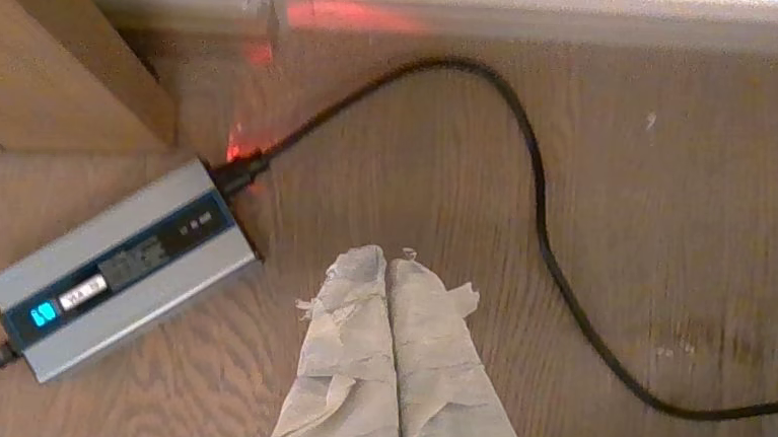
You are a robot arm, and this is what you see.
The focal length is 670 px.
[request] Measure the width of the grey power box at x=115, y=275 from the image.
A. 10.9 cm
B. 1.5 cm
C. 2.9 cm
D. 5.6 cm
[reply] A
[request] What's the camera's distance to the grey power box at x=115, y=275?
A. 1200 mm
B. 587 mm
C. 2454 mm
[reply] B
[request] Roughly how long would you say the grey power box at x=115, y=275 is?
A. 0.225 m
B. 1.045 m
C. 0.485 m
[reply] A
